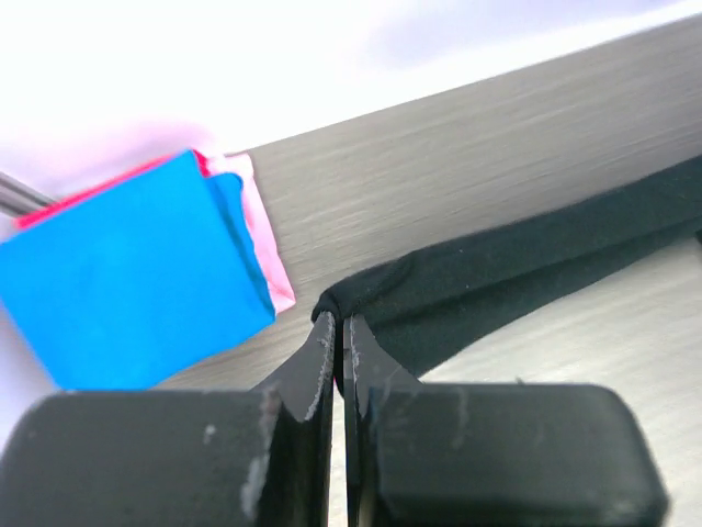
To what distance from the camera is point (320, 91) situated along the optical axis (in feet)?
1.653

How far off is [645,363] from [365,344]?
0.492 meters

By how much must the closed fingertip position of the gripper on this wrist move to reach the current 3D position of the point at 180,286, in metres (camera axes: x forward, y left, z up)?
(0.277, 0.167, -0.002)

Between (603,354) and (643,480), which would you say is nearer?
(643,480)

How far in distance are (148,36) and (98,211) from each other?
187 millimetres

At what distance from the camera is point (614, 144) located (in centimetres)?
54.2

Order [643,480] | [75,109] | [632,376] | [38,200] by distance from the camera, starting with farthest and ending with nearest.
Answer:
1. [38,200]
2. [632,376]
3. [75,109]
4. [643,480]

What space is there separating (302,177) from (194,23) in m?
0.212

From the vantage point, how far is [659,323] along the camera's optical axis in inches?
19.01

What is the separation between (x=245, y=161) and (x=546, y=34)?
0.414m

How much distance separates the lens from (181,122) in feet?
1.582

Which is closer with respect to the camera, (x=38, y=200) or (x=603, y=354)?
(x=603, y=354)

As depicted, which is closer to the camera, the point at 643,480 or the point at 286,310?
the point at 643,480

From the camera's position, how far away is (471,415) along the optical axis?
3.3 centimetres

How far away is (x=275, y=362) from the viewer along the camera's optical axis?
19.12 inches

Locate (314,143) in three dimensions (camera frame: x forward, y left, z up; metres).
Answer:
(0.554, 0.049, 0.158)

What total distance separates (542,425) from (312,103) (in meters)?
0.534

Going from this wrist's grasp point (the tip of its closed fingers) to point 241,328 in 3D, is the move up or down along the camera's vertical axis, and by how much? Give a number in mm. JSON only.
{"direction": "down", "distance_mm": 42}

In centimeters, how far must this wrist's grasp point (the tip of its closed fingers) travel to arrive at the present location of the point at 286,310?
36.0

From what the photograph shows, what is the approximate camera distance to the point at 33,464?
0.030m

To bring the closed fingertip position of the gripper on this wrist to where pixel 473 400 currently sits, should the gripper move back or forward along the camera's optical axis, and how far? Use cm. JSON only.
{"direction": "back", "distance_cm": 11.5}

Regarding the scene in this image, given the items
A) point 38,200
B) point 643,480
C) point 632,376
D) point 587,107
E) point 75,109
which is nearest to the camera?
point 643,480

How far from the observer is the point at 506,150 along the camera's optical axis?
54.4 centimetres

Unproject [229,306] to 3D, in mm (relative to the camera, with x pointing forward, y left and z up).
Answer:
(417, 119, -40)

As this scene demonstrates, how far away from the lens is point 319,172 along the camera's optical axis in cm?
54.4

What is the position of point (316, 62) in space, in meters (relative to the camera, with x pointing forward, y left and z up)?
(0.457, 0.038, 0.217)

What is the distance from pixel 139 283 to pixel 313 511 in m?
0.417
